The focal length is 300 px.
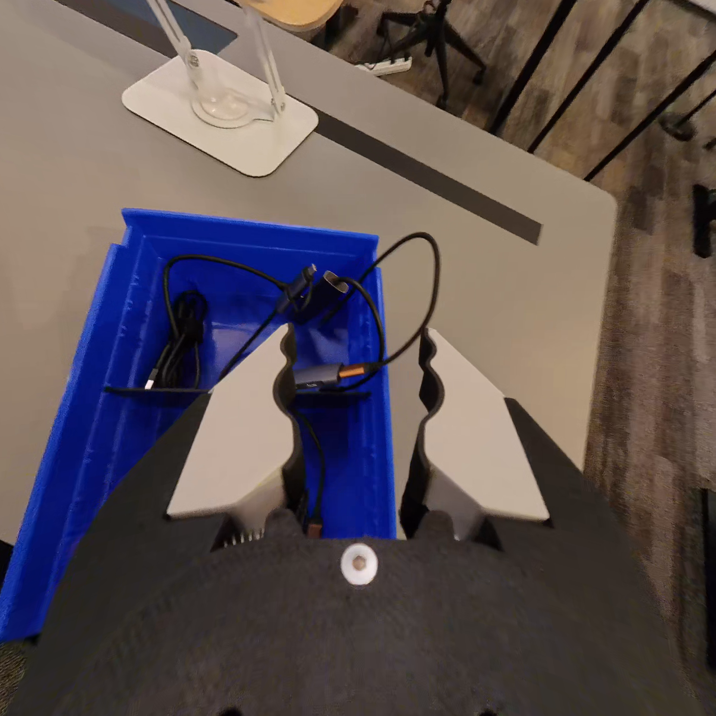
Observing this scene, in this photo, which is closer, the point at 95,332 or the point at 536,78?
the point at 95,332

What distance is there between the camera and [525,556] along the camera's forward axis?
54mm

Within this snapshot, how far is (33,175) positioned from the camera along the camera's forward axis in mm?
347

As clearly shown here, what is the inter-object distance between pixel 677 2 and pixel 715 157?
2.069 meters

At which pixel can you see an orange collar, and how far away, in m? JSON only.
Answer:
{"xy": [353, 371], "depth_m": 0.235}

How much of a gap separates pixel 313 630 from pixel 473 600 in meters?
0.024

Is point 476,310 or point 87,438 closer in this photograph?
point 87,438

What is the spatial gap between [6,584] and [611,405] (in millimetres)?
1599

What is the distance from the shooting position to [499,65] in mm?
1879

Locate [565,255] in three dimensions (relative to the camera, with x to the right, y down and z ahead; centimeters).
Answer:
(31.5, -15.6, 45.6)

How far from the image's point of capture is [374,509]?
228 millimetres

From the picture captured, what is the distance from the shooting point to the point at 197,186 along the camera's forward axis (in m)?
0.382

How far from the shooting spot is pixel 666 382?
4.250 feet

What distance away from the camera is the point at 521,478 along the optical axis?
0.068m

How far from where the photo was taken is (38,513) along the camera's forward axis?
17.0cm

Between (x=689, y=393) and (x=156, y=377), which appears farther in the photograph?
(x=689, y=393)

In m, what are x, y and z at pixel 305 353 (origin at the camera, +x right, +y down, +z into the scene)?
(-0.058, -0.005, 0.333)

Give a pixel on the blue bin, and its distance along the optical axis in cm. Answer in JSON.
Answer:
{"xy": [127, 348], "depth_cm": 23.9}

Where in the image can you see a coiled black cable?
(182, 341)

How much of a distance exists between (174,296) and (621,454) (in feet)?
4.990
